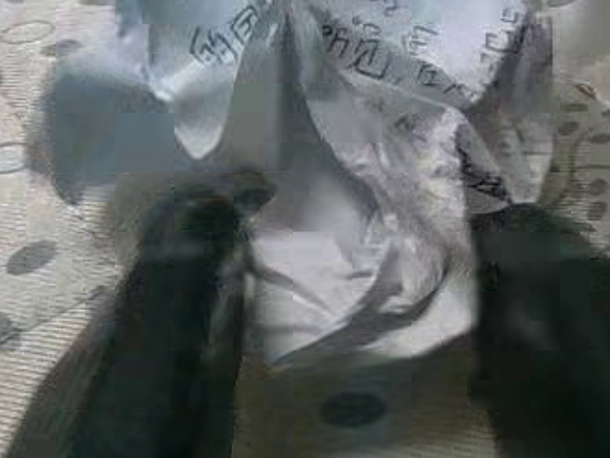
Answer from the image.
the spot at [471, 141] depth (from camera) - 10.1 cm
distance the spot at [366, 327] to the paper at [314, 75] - 3.2 cm
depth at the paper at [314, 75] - 9.6 cm
